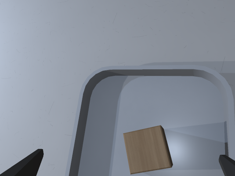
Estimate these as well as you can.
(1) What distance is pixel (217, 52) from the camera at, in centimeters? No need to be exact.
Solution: 25 cm.
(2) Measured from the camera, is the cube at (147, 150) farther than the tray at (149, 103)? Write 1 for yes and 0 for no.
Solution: 0
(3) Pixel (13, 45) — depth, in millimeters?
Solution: 367 mm.
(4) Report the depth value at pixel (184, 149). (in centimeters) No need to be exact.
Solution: 22 cm.
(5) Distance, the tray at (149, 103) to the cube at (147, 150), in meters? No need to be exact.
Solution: 0.07 m.
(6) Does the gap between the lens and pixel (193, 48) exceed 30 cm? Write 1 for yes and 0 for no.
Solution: 0
